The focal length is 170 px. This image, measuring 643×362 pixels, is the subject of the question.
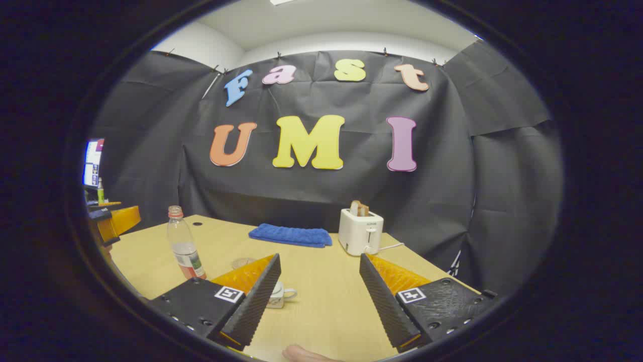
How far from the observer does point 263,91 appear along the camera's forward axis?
0.800 meters

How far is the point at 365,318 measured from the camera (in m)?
0.245

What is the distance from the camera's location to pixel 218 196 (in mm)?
845

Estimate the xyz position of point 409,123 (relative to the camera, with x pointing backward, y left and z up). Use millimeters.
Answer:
(-673, -453, 419)

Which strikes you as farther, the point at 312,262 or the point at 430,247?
the point at 430,247

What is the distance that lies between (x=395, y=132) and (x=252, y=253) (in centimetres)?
85.8

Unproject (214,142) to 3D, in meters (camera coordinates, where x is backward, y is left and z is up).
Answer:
(-0.818, 0.641, 0.376)

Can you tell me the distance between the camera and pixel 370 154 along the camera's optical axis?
0.740m

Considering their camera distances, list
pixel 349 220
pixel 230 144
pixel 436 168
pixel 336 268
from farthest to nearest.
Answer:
pixel 230 144 → pixel 436 168 → pixel 349 220 → pixel 336 268

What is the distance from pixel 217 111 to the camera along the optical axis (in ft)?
2.622

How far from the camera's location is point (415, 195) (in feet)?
2.337

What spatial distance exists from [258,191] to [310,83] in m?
0.771

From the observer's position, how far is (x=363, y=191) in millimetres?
769

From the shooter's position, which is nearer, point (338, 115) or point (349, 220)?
point (349, 220)

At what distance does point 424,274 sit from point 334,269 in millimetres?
305

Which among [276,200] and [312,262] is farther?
[276,200]

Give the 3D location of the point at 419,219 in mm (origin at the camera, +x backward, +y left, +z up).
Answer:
(-714, -502, -129)

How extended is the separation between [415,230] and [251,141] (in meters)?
1.028

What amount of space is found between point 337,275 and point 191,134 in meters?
1.184

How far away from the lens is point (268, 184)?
2.718 feet

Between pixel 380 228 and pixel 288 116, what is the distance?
0.766 metres

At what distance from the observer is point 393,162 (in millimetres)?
713

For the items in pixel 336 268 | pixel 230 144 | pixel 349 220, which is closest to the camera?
pixel 336 268
